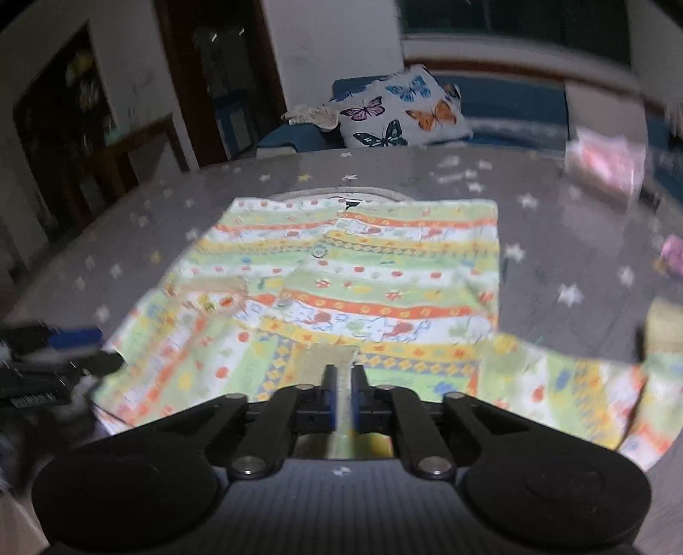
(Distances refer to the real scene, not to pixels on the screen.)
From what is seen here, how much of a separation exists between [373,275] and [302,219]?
0.461 feet

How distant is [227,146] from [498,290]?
10.591ft

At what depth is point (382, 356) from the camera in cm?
20.6

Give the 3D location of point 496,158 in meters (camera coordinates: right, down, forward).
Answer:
(0.257, -0.228, 0.446)

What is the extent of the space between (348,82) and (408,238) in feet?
5.64

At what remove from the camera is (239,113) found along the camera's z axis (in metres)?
2.91

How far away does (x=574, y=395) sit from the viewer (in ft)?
0.49

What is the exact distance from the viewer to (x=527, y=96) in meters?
1.29

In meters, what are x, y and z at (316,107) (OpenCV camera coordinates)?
(-0.132, -0.990, 1.462)

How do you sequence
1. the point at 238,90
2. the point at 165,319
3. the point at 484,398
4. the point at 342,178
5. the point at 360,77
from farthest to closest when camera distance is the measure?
the point at 238,90, the point at 360,77, the point at 342,178, the point at 165,319, the point at 484,398

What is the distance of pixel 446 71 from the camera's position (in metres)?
1.48

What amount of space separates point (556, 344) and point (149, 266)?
441mm

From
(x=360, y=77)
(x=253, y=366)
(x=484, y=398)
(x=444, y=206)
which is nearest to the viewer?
(x=484, y=398)

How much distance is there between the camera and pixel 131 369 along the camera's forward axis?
0.22 m

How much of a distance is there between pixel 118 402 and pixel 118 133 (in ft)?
9.38

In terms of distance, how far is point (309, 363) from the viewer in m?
0.21

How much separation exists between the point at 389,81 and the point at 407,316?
1.60 metres

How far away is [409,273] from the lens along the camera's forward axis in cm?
26.8

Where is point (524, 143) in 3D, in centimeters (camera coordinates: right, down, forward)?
(102.4, -85.0, 140.6)

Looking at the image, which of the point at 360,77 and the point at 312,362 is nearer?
the point at 312,362

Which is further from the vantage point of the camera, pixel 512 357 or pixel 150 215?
pixel 150 215

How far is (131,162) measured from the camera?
229.2 centimetres

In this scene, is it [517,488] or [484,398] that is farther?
[484,398]
